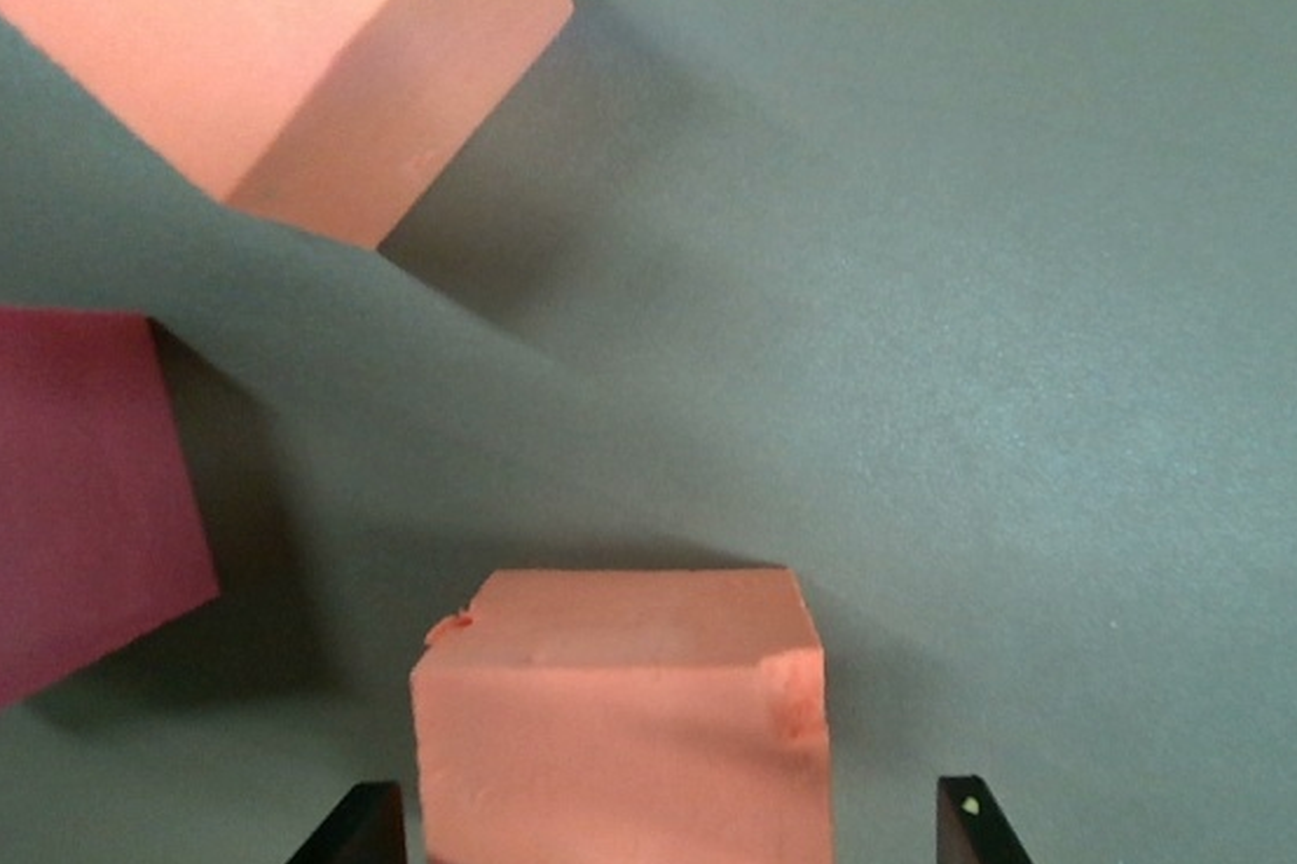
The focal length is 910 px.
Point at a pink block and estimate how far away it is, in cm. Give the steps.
Location: (94, 556)
Edges: (97, 314), (97, 659)
Apparent span = 659 − 314 = 345 px
Actual span ≈ 6.4 cm
Distance = focal length × actual span ÷ apparent span = 910 × 6.4 ÷ 345 = 16.9 cm
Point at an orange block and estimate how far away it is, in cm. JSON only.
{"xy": [307, 48], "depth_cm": 11.8}
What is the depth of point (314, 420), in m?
0.18
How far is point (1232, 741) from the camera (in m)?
0.20
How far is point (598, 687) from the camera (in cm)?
13.3
